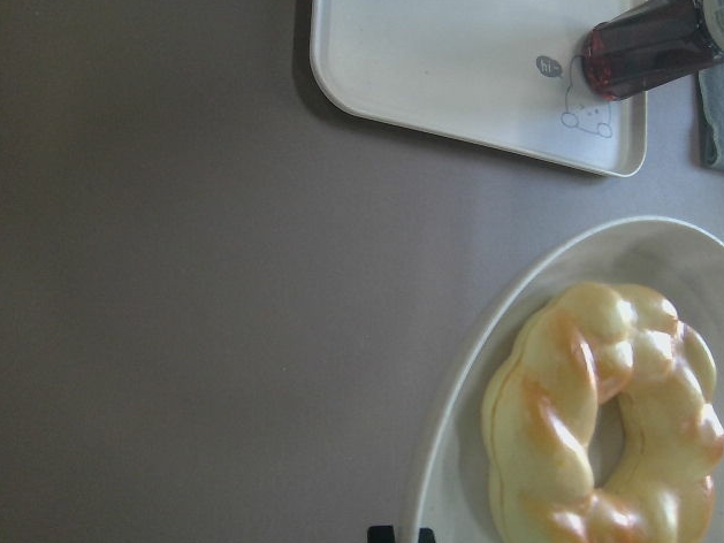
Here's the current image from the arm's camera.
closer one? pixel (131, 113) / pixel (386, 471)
pixel (131, 113)
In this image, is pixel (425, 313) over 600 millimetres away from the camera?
no
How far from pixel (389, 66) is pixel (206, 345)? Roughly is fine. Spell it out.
two hundred fourteen millimetres
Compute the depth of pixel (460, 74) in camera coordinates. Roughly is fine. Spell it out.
three hundred eighty-two millimetres
